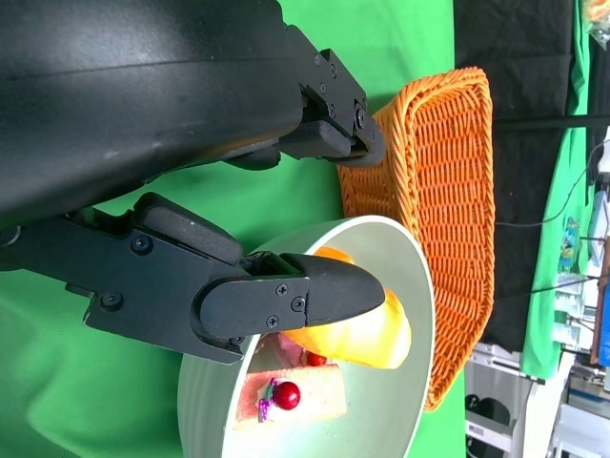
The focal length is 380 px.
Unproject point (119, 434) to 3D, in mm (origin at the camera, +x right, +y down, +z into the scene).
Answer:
(-109, 116, 209)

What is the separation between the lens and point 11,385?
0.170 metres

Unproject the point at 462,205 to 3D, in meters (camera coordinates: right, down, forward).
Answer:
(0.171, -0.028, 0.420)

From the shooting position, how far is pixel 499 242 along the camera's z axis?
0.915m

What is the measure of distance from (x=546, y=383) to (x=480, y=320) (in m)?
0.765

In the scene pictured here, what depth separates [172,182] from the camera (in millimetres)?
221

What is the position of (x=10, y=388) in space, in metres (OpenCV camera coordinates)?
(-0.139, 0.073, 0.170)

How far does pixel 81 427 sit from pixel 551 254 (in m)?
0.957

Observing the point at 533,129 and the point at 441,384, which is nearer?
the point at 441,384

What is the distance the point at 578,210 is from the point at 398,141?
3.155 feet

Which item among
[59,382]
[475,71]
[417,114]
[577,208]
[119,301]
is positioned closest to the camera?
[119,301]

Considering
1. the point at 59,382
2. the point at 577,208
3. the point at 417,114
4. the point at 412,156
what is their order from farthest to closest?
the point at 577,208 → the point at 417,114 → the point at 412,156 → the point at 59,382

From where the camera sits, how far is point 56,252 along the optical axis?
0.072m

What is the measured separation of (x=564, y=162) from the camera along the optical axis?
2.589ft

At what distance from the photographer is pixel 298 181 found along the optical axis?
0.992 feet

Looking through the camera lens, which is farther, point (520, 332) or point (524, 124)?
point (520, 332)

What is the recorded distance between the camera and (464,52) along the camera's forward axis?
31.95 inches

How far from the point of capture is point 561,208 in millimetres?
832

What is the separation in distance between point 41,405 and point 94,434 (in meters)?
0.034

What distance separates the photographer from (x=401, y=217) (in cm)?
27.1

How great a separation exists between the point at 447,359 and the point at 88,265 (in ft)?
1.305

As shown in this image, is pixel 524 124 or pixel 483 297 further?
pixel 524 124

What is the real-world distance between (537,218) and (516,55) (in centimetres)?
35.7
